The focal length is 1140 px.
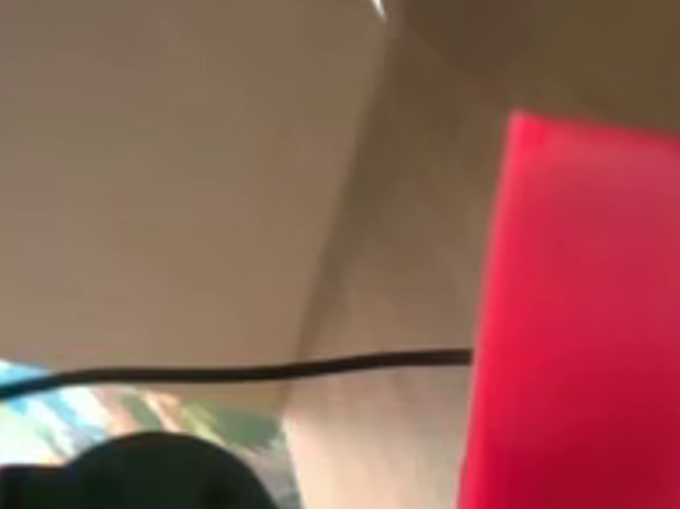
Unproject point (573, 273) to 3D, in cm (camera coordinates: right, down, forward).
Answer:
(2.3, 0.2, 11.0)

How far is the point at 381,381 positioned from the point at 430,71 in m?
0.236

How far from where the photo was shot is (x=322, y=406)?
0.940m

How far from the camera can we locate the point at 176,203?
99.4cm

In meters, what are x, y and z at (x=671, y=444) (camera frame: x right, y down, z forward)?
(0.032, 0.018, 0.106)

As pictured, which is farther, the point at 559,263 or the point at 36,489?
the point at 36,489

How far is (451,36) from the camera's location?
0.825m

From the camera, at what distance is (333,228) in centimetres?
102.4

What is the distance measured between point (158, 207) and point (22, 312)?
148mm

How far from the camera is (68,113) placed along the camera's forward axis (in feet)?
3.127

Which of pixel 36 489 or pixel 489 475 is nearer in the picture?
pixel 489 475

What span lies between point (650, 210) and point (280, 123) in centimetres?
88.3

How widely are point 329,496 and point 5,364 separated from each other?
1.094 feet

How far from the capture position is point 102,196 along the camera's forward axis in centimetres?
98.1

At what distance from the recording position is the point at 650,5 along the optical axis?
0.529m

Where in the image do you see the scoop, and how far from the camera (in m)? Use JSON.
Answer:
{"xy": [605, 378], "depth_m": 0.106}

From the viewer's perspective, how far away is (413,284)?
77.2cm
